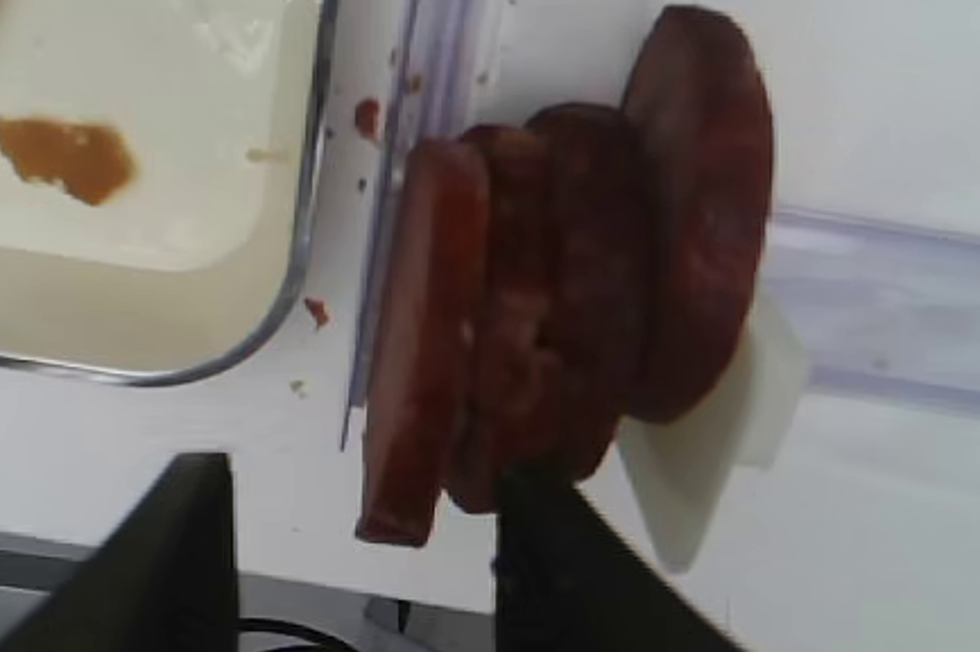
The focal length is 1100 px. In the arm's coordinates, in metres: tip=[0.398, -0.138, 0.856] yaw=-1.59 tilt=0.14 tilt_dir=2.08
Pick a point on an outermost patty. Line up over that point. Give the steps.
Outermost patty: at (417, 331)
Spot straight below the gripper: (388, 418)
Offset right in the image ~ 0.003 m
Offset up in the image ~ 0.011 m
Image right, in the arm's axes = (cos(yaw), sin(yaw)) = (cos(-1.59), sin(-1.59)) = (-0.019, -1.000)
Image up, in the arm's axes = (-sin(yaw), cos(yaw)) = (1.000, -0.019)
Move = offset right * image right + offset up * image up = 0.003 * (-0.019, -1.000) + 0.011 * (1.000, -0.019) = (0.011, -0.003) m
New position = tip + move = (0.398, -0.138) + (0.011, -0.003) = (0.409, -0.141) m
Length of the move = sqrt(0.011**2 + (-0.003)**2) = 0.011 m
Lined up already (within 0.02 m)? 0.011 < 0.02, so yes
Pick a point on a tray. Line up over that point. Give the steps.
Tray: at (207, 23)
Spot straight below the gripper: (388, 418)
Offset right in the image ~ -0.039 m
Offset up in the image ~ 0.032 m
Image right, in the arm's axes = (cos(yaw), sin(yaw)) = (cos(-1.59), sin(-1.59)) = (-0.019, -1.000)
Image up, in the arm's axes = (-sin(yaw), cos(yaw)) = (1.000, -0.019)
Move = offset right * image right + offset up * image up = -0.039 * (-0.019, -1.000) + 0.032 * (1.000, -0.019) = (0.033, 0.038) m
New position = tip + move = (0.398, -0.138) + (0.033, 0.038) = (0.431, -0.100) m
Length of the move = sqrt(0.033**2 + 0.038**2) = 0.050 m
Lined up already (within 0.02 m)? 0.050 >= 0.02, so no
